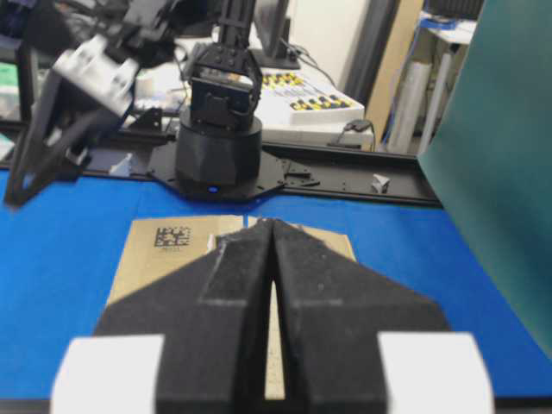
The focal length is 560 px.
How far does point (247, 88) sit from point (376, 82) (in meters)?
2.163

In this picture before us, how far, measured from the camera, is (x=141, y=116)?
3.200 ft

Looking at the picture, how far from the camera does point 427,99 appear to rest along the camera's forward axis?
9.462ft

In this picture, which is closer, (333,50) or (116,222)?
(116,222)

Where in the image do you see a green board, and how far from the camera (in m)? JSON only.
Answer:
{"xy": [509, 172], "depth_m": 0.709}

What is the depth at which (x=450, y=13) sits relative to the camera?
257.9 cm

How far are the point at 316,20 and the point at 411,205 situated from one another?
2.126 m

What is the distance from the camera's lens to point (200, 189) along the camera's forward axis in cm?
77.3

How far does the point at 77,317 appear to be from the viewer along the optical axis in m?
0.542

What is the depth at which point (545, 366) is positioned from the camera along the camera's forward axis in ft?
1.877

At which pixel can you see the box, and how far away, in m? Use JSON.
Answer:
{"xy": [165, 250], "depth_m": 0.473}

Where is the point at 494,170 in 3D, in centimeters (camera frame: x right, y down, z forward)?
(29.5, -5.9, 74.4)

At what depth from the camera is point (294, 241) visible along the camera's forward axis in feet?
0.409

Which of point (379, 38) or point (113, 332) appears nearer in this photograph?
point (113, 332)

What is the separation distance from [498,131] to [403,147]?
7.344ft

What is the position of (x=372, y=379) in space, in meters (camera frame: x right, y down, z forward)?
(0.014, 0.023, 0.078)

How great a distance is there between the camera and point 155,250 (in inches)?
18.59

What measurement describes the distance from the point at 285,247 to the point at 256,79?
2.040 ft
